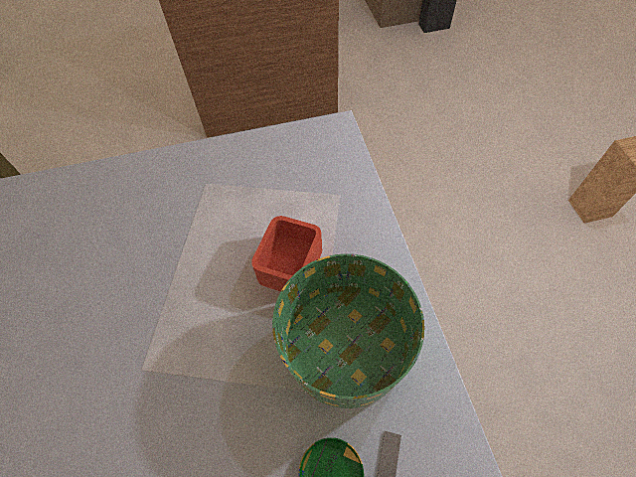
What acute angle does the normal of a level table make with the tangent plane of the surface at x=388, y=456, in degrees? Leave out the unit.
90
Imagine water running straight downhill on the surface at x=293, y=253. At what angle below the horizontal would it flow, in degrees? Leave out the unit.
0
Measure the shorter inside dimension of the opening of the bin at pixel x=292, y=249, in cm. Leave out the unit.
7.3
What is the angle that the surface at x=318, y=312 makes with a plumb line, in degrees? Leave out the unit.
90
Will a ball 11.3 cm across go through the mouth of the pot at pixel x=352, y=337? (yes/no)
yes
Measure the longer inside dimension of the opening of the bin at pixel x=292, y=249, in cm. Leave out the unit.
9.2
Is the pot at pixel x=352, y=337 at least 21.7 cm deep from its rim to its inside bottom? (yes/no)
no
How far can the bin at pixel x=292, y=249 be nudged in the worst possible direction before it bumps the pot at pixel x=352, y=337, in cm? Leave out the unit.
1.3
